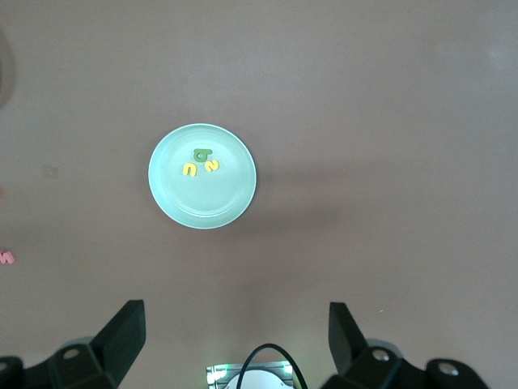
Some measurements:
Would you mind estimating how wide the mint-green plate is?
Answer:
About 199 mm.
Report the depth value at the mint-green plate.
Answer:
Its depth is about 613 mm.
